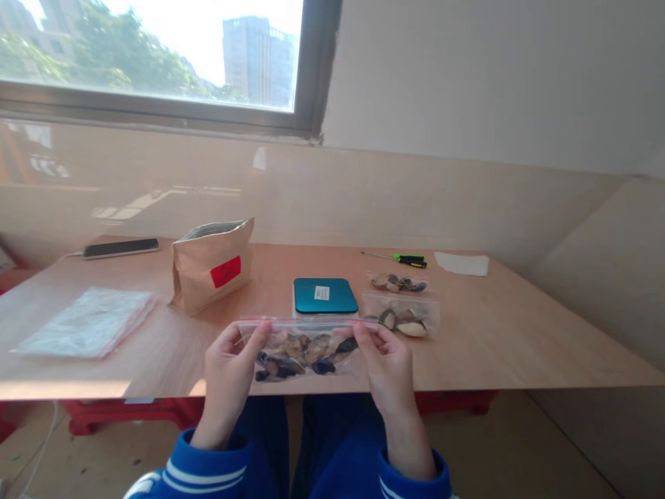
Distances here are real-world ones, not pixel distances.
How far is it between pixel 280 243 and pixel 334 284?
29.4 centimetres

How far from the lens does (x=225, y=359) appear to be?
0.247 metres

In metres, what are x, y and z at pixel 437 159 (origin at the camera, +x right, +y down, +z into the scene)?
(0.276, -0.318, 0.680)

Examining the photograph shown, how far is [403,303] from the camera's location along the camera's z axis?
543 millimetres

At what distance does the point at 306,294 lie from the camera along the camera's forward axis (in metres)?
0.519

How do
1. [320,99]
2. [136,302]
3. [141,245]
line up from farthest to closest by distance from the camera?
[141,245], [320,99], [136,302]

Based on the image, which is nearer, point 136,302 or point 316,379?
point 316,379

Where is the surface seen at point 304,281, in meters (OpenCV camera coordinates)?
(-0.066, 0.099, 0.561)

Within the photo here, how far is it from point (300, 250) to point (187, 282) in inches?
14.89

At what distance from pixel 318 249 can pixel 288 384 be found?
19.55 inches

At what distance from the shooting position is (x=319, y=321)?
1.005 ft

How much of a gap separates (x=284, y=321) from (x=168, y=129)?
61.1 centimetres

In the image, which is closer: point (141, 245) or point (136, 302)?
point (136, 302)

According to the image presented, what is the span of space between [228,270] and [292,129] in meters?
0.446

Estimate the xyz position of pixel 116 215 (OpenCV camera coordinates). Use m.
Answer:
(-2.059, -0.428, 2.175)

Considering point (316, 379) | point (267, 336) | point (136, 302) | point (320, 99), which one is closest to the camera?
point (267, 336)

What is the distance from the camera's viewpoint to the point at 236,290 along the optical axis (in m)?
0.539

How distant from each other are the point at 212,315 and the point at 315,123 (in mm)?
592

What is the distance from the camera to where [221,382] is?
23.4cm

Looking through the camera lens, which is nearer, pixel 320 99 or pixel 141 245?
pixel 320 99

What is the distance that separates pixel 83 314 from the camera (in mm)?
394

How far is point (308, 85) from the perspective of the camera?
20.23 inches

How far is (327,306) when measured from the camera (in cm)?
49.6
